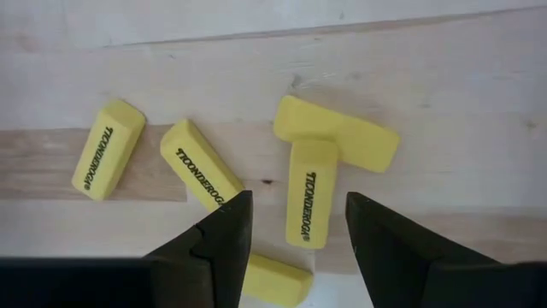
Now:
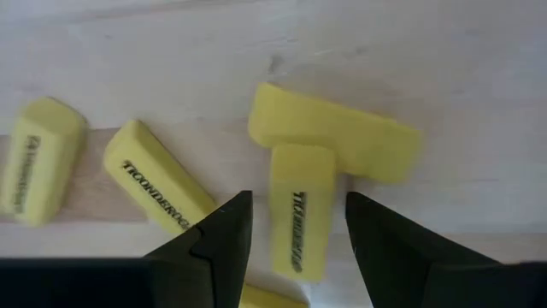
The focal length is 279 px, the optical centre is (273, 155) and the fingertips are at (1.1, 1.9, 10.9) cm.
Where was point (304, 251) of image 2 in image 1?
[312, 223]
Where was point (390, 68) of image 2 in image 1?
[379, 86]
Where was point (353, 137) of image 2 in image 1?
[350, 136]
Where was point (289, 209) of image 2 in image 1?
[303, 186]
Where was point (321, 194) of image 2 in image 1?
[326, 177]
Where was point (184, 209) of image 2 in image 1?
[220, 188]
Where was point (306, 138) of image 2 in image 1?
[317, 135]
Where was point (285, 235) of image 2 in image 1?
[298, 209]
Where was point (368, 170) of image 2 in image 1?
[361, 161]
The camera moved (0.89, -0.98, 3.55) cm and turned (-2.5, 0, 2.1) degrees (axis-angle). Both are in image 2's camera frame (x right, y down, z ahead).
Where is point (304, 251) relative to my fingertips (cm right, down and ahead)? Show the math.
In image 1: (312, 223)
Lens distortion: small
Corrected for the turn = (312, 223) rotated by (2.5, 0, -2.1) degrees = (314, 209)
Shift in y = 209 - 251 = -42 px
Pixels from centre = 209 - 155 = 54 px
Depth = (focal length * move down - pixels from centre * move ahead) / shift = (279 * (-0.98) - 54 * 3.55) / (-42) = (-273.42 - 191.7) / (-42) = -465.12 / (-42) = 11.1 cm
Right of the camera = (x - centre x) * depth / focal length = (304 - 273) * 11.1 / 279 = 1.2 cm
Down from the camera = (y - centre y) * depth / focal length = (251 - 155) * 11.1 / 279 = 3.8 cm
Offset = (right, down, depth) - fingertips = (1.2, 3.8, 11.1) - (1.1, 1.9, 10.9) = (0.1, 1.9, 0.2) cm
Is that point where the fingertips would close? no
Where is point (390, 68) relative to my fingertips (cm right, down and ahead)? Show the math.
In image 1: (379, 86)
Lens distortion: small
Corrected for the turn = (379, 86) rotated by (2.5, 0, -2.1) degrees = (377, 69)
Shift in x = 377 - 390 = -13 px
Pixels from centre = 377 - 273 = 104 px
Depth = (focal length * move right - pixels from centre * move ahead) / shift = (279 * 0.89 - 104 * 3.55) / (-13) = (248.31 - 369.2) / (-13) = -120.89 / (-13) = 9.3 cm
Right of the camera = (x - centre x) * depth / focal length = (390 - 273) * 9.3 / 279 = 3.9 cm
Down from the camera = (y - centre y) * depth / focal length = (68 - 155) * 9.3 / 279 = -2.9 cm
Offset = (right, down, depth) - fingertips = (3.9, -2.9, 9.3) - (1.1, 1.9, 10.9) = (2.8, -4.8, -1.6) cm
Is that point where the fingertips would close? no
